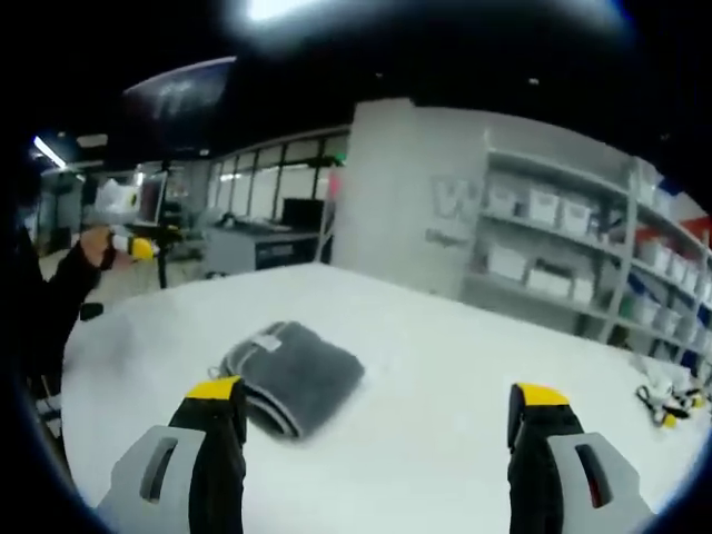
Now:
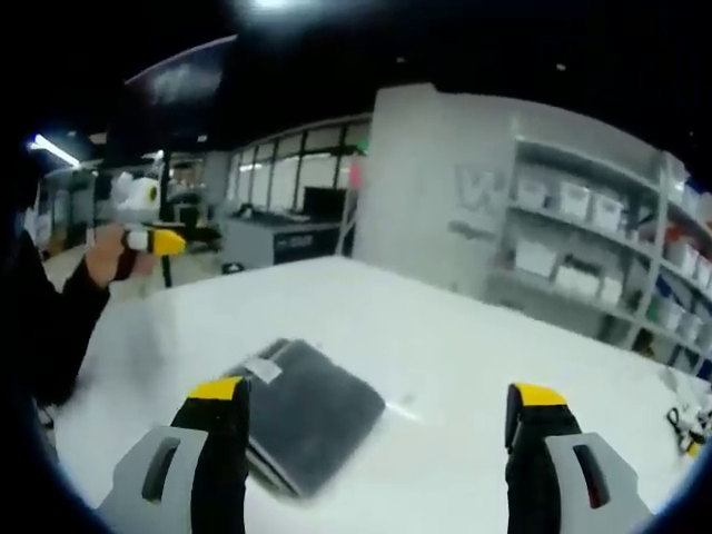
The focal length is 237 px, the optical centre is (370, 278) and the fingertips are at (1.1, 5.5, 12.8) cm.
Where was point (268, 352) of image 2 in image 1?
[269, 330]
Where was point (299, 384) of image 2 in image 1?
[297, 353]
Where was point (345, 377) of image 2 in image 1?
[333, 349]
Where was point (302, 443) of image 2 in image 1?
[301, 393]
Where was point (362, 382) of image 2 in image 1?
[347, 352]
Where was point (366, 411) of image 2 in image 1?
[352, 372]
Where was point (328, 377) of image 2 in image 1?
[320, 348]
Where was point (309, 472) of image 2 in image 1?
[307, 416]
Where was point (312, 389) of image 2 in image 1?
[307, 356]
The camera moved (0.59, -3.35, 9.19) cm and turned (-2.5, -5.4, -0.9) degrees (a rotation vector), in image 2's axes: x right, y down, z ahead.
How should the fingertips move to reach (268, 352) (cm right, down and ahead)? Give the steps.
Same point in image 1: (269, 330)
Lens distortion: small
Corrected for the turn = (269, 330) rotated by (2.5, 5.4, 0.9) degrees = (294, 316)
Shift in y = 316 − 352 = -36 px
Pixels from centre = 316 − 278 = 38 px
Depth = (focal length × move down − pixels from centre × move ahead) / shift = (237 × (-3.35) − 38 × 9.19) / (-36) = (-793.95 − 349.22) / (-36) = -1143.17 / (-36) = 31.8 cm
Right of the camera ≈ -15.1 cm
Down from the camera ≈ 10.9 cm
From the fingertips = (right, down, depth) − fingertips = (-15.1, 10.9, 31.8) − (1.1, 5.5, 12.8) = (-16.2, 5.4, 19.0) cm
Between the fingers? no
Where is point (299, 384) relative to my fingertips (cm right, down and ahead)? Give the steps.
Same point in image 1: (297, 353)
Lens distortion: too large to triangulate
Depth ≈ 26.7 cm
Right of the camera ≈ -8.8 cm
Down from the camera ≈ 13.3 cm
From the fingertips = (right, down, depth) − fingertips = (-8.8, 13.3, 26.7) − (1.1, 5.5, 12.8) = (-9.9, 7.8, 13.9) cm
Between the fingers? no
